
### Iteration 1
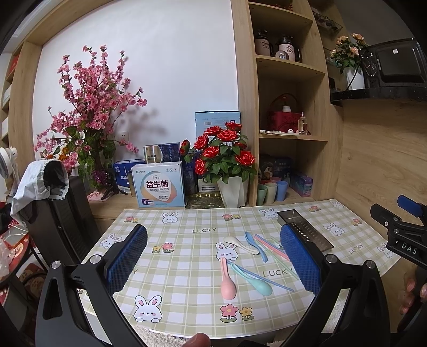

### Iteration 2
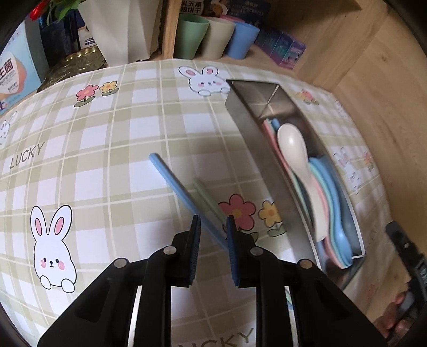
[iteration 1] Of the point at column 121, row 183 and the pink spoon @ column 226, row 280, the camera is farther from the point at column 121, row 183.
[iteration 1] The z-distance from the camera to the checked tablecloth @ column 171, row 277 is 0.397 m.
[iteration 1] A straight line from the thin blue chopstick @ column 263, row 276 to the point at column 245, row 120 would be 0.738 m long.
